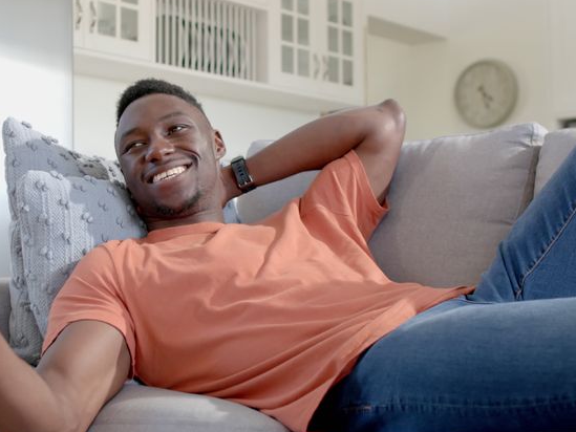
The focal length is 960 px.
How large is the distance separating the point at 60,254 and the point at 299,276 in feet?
1.39

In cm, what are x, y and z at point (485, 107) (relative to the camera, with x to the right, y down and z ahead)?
(119, -66, 595)

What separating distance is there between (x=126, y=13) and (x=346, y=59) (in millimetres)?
1546

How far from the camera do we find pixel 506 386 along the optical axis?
121cm

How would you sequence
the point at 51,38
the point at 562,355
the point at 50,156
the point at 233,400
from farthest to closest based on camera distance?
the point at 51,38 > the point at 50,156 > the point at 233,400 > the point at 562,355

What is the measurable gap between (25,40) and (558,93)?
3.23 m

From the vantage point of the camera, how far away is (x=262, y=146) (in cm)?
229

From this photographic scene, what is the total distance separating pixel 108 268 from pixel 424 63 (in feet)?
16.3

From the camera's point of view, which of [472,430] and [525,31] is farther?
[525,31]

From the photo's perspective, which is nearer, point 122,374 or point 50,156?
point 122,374

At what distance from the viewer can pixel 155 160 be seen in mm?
1826

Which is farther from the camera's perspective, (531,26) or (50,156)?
(531,26)

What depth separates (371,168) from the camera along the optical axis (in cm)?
198

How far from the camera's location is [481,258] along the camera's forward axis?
188 centimetres

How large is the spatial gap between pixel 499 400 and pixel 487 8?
5129mm

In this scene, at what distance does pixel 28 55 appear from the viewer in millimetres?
3147

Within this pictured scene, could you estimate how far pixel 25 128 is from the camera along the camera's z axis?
1.89m

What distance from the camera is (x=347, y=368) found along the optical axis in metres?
1.37

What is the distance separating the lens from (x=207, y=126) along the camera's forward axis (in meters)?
1.97

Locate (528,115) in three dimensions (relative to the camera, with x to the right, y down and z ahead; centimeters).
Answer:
(141, -59, 579)

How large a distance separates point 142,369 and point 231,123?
129 inches

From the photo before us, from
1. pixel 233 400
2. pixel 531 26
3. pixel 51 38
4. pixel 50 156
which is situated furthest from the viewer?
pixel 531 26

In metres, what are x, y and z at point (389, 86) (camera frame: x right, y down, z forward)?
(0.64, -0.82, 6.14)
